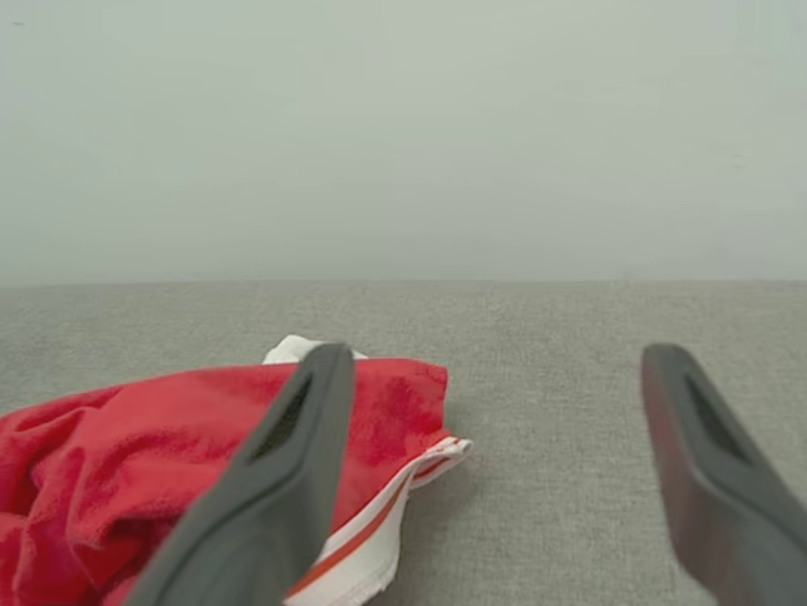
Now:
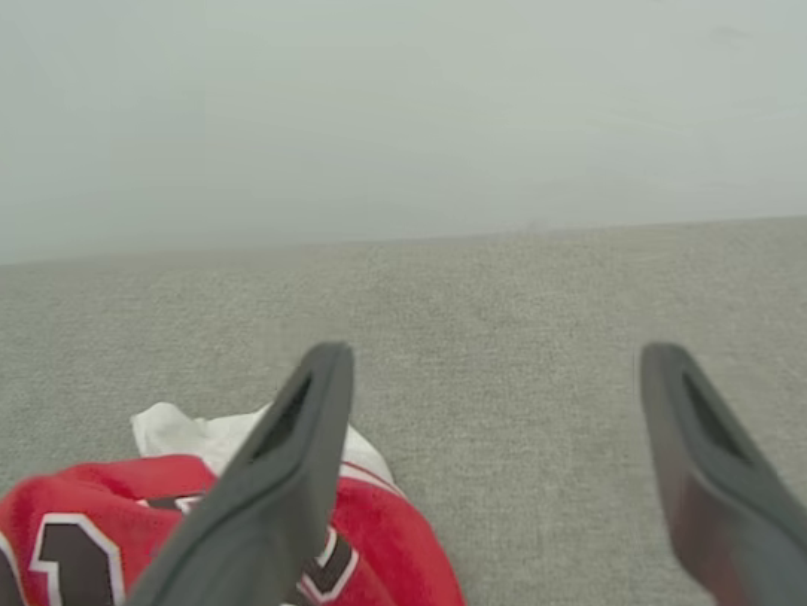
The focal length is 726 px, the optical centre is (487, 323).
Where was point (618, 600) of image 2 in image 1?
out of view
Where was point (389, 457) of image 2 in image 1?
[521, 486]
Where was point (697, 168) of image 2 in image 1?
[794, 228]
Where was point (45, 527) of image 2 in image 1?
hidden
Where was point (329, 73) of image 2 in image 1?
[448, 122]
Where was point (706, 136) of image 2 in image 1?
[806, 198]
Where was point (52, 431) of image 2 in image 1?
hidden
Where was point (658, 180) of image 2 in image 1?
[755, 238]
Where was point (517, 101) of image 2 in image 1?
[623, 156]
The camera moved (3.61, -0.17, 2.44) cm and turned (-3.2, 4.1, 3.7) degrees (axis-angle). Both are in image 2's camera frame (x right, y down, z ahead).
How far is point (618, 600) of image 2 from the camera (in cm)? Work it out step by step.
Match in image 1: out of view, so can't triangulate
Depth by eye ≈ 23.5 cm
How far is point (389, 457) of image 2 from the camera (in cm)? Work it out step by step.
Match in image 1: (521, 486)
Lens distortion: small
Corrected for the turn = (521, 486) rotated by (3.2, -4.1, -3.7) degrees = (478, 443)
Parallax in x = 478 - 389 = 89 px
Pixels from centre = 478 - 487 = -9 px
Depth = (focal length · move right - pixels from centre · move ahead) / parallax = (726 · 3.61 - (-9) · 2.44) / 89 = (2620.86 - (-21.96)) / 89 = 2642.82 / 89 = 29.7 cm
